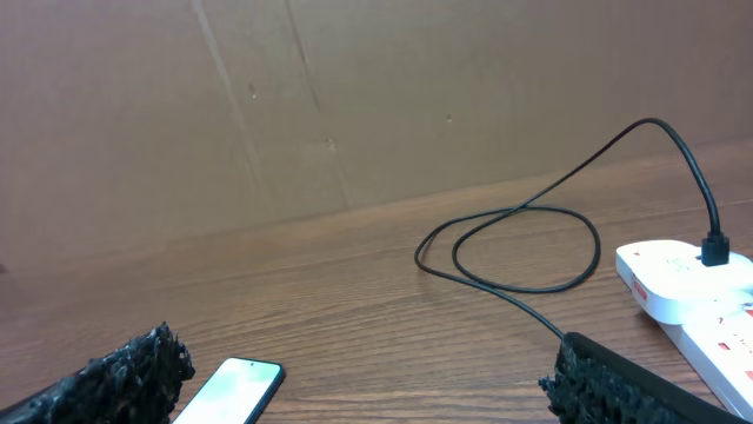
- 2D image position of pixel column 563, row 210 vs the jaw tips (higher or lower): Higher.
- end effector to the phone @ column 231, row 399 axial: 16.4 cm.
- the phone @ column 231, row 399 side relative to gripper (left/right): Left.
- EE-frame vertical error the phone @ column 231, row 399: Down: 22.2 cm.
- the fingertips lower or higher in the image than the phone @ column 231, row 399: Higher.
